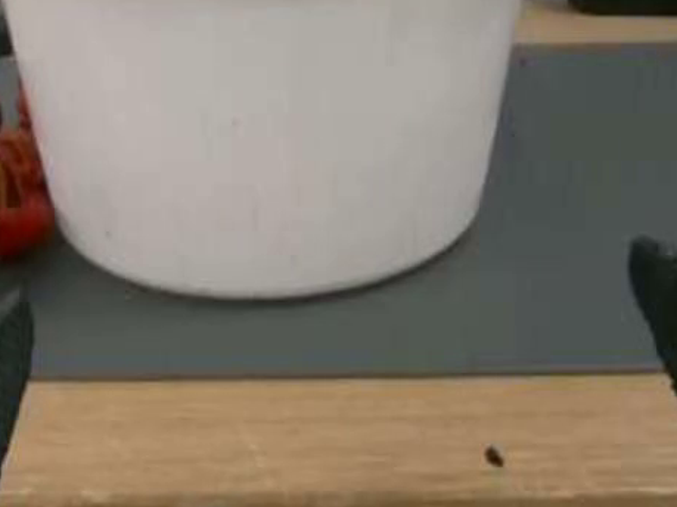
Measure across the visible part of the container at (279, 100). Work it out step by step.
True size ≈ 16.9 cm
Opposite edges: (28, 100), (500, 100)
Size in the image = 500 − 28 = 472 px
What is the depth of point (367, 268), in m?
0.25
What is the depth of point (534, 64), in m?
0.53
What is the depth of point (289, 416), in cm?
20.0
